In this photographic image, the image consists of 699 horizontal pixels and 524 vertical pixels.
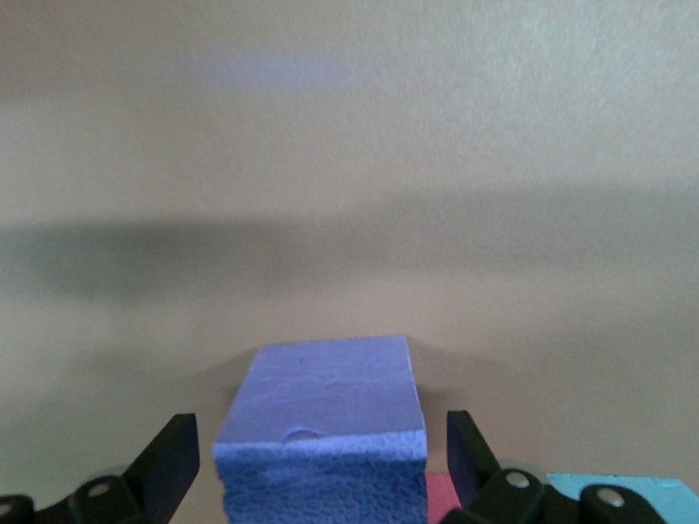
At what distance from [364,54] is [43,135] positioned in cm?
11.9

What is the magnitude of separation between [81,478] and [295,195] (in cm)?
16.4

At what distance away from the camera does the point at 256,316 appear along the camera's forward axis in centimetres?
16.8

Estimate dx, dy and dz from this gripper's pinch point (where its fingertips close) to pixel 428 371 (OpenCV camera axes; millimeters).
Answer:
(42, -16, 9)

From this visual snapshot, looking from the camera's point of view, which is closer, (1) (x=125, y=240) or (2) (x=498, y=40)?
(2) (x=498, y=40)

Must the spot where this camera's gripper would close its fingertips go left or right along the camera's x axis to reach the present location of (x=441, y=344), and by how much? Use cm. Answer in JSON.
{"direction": "right", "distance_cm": 4.7}

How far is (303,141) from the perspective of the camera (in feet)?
0.492

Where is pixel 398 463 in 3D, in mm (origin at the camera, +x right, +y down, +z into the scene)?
(12, 53, 112)

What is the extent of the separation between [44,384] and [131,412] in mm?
38

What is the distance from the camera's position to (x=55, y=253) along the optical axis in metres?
0.163

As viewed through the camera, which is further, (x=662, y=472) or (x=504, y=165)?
(x=662, y=472)

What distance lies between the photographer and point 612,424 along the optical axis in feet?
0.581

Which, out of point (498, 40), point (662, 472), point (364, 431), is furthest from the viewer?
point (662, 472)

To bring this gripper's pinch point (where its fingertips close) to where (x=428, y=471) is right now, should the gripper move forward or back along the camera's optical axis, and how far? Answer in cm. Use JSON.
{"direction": "forward", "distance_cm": 2.2}

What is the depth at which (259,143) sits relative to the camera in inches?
5.93

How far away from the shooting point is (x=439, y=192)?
0.504ft

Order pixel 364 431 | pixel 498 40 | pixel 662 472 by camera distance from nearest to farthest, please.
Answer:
pixel 364 431 < pixel 498 40 < pixel 662 472

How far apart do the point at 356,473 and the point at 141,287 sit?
0.360 feet

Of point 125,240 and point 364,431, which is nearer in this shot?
point 364,431

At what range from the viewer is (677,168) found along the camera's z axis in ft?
0.492

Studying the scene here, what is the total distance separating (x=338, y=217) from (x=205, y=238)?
0.167ft

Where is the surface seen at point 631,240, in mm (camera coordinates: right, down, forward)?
(105, -9, 157)

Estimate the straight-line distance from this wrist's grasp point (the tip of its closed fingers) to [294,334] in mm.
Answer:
34

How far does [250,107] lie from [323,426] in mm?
108

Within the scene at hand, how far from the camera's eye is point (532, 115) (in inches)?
5.76

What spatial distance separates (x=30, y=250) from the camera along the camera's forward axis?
0.163 metres

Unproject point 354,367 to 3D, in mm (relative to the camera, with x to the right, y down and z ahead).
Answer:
(1, 36, 146)
